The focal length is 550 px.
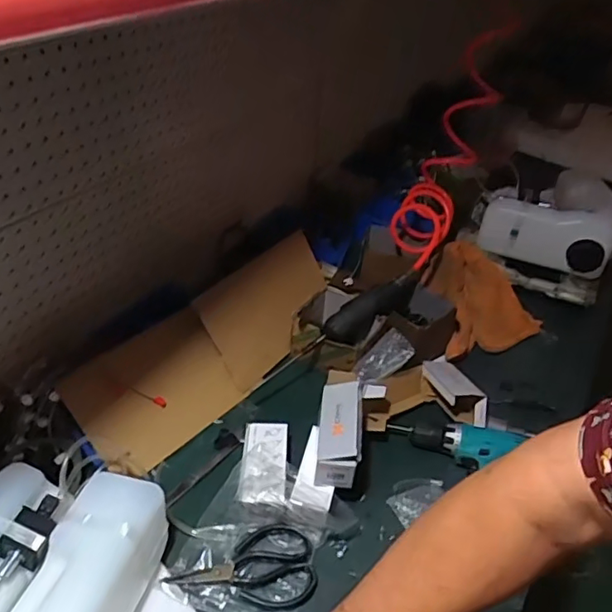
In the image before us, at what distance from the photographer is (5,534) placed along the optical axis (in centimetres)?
58.7

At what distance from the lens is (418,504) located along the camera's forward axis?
772mm

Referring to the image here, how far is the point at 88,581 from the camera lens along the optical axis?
0.578 metres

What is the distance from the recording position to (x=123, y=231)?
2.929ft

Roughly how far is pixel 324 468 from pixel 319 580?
139 millimetres

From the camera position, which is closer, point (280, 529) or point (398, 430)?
point (280, 529)

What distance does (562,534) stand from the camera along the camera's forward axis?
354mm

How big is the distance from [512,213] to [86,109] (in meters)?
0.819

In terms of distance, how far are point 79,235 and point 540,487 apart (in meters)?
0.710

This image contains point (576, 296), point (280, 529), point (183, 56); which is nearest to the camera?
point (280, 529)

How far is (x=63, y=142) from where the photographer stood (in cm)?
73.1

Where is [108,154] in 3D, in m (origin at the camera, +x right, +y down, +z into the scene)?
(-0.284, -0.218, 0.799)

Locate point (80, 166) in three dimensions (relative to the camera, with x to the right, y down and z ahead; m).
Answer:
(-0.310, -0.191, 0.764)

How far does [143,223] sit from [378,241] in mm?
474

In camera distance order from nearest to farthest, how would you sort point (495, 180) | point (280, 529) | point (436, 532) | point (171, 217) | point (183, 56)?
point (436, 532) → point (280, 529) → point (183, 56) → point (171, 217) → point (495, 180)

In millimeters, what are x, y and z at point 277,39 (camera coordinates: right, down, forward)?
(-54, -513, 1067)

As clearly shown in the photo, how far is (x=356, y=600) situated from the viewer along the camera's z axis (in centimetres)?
39.9

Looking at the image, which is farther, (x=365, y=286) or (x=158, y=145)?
(x=365, y=286)

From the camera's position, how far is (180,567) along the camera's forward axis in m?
0.694

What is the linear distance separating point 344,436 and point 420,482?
0.541 ft

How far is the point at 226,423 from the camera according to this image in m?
0.872

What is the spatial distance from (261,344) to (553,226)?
25.51 inches

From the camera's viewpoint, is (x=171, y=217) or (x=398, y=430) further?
(x=171, y=217)
